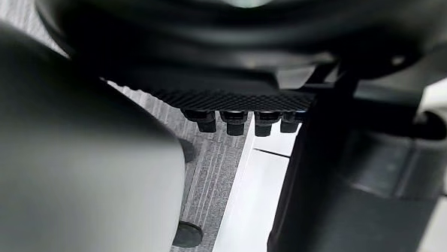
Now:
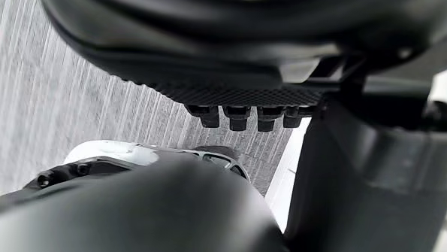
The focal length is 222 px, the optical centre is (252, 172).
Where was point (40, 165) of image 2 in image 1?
out of view
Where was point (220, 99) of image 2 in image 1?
on the gripper
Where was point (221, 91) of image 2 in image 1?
on the gripper
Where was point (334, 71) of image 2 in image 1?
on the gripper
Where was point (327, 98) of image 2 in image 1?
on the gripper
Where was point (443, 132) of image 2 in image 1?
on the gripper
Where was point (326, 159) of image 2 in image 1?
on the gripper
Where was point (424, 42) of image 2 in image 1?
on the gripper
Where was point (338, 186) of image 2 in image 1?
on the gripper
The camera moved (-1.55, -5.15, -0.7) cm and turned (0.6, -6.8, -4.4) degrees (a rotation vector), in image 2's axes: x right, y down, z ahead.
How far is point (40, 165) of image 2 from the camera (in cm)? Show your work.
Same point in image 1: out of view, so can't triangulate
Estimated depth ≈ 60.5 cm
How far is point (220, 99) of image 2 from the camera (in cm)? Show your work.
Same point in image 1: it moves with the camera, so can't triangulate
Estimated depth ≈ 7.3 cm
